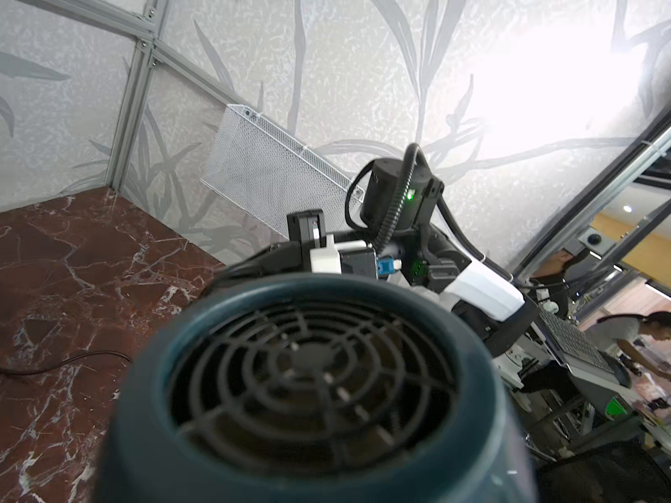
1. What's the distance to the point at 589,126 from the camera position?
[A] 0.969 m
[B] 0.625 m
[B] 0.625 m
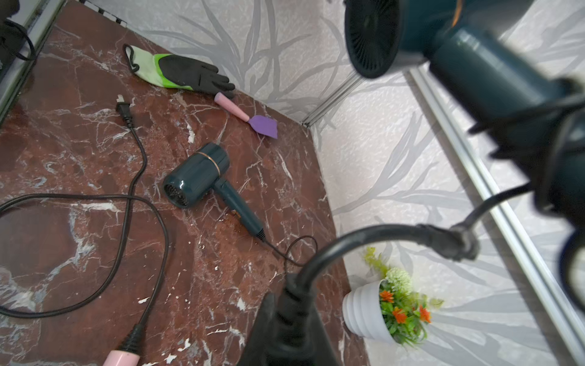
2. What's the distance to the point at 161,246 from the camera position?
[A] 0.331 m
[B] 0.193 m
[A] 0.331 m
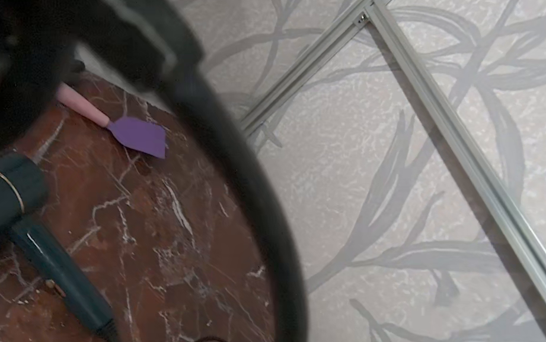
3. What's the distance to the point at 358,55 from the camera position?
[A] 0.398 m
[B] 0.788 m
[B] 0.788 m
